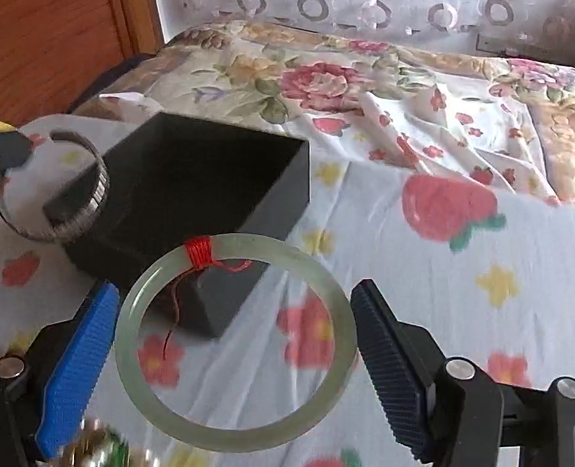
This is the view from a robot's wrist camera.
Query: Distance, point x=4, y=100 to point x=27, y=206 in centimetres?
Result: Measured point to point, point x=4, y=100 and point x=27, y=206 are 73.1 centimetres apart.
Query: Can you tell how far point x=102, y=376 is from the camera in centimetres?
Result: The camera sees point x=102, y=376 at a depth of 20.7 centimetres.
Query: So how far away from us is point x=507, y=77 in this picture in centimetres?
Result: Seen from the camera, point x=507, y=77 lies at a depth of 99.5 centimetres.
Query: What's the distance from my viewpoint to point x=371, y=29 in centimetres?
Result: The range from the camera to point x=371, y=29 is 180.5 centimetres.
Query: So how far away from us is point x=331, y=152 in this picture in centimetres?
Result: Relative to the camera, point x=331, y=152 sits at a depth of 79.4 centimetres.
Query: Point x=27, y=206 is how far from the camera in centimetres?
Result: In camera coordinates, point x=27, y=206 has a depth of 31.5 centimetres.
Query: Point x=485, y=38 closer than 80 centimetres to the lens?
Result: No
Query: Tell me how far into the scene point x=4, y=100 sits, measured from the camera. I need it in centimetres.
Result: Looking through the camera, point x=4, y=100 is about 79.5 centimetres away.
